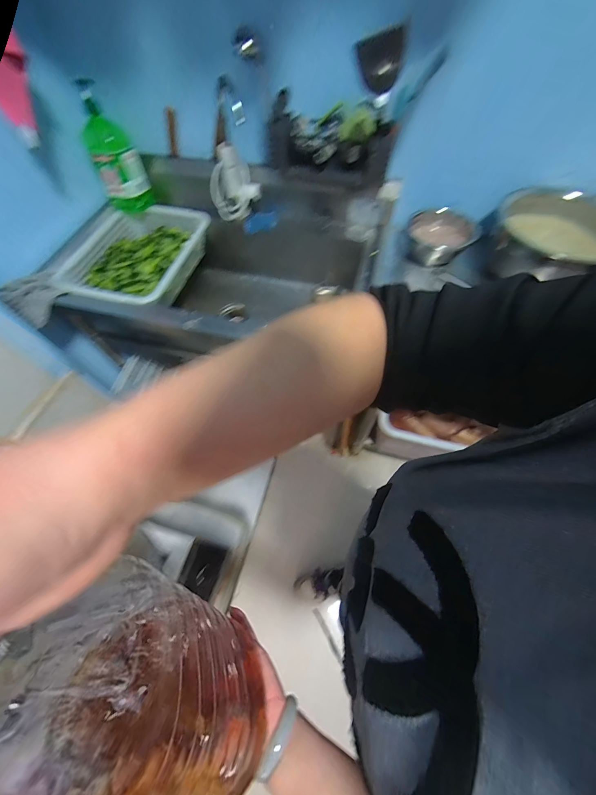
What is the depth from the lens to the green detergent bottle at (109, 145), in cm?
96.9
